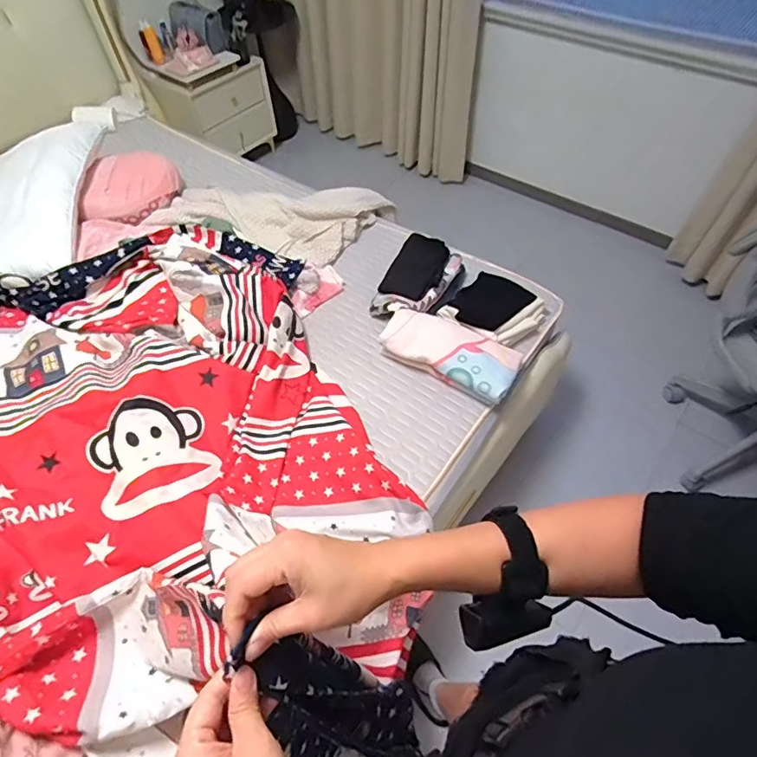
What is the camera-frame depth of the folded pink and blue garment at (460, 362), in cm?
120.2
